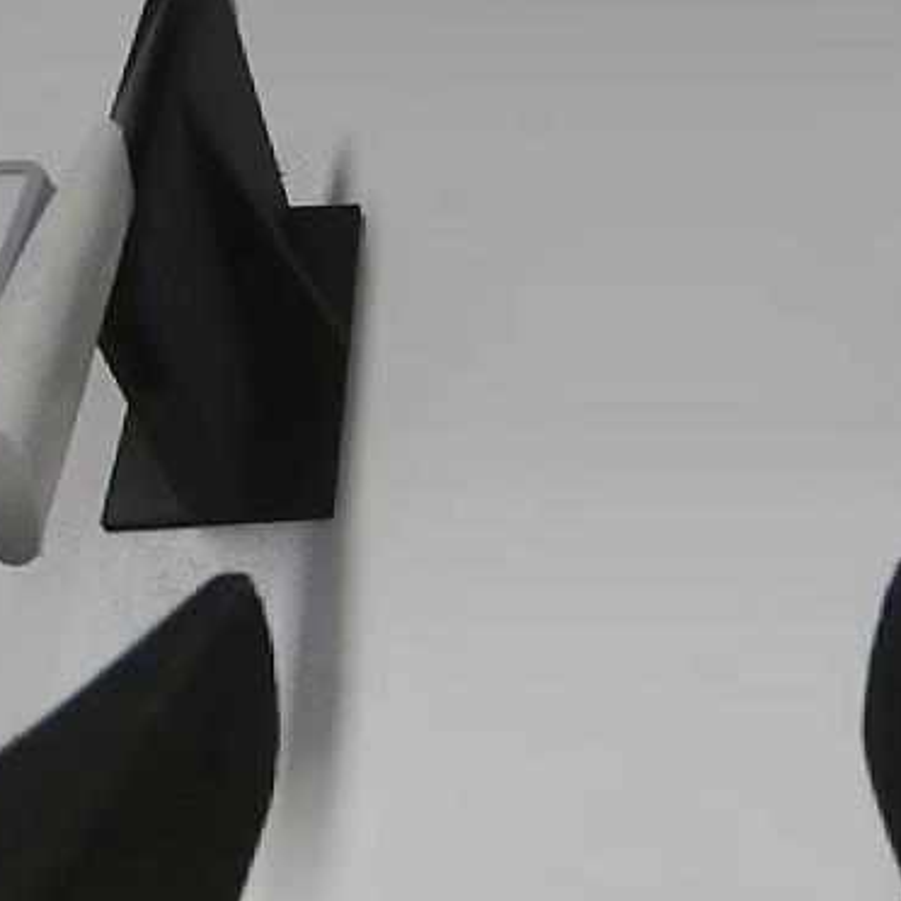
Checking: how far is the handle from my camera right now? Roughly is fine.
=> I'd say 26 cm.
The handle sideways from the fingers: how far? Roughly is fine.
=> Roughly 11 cm left for the handle.
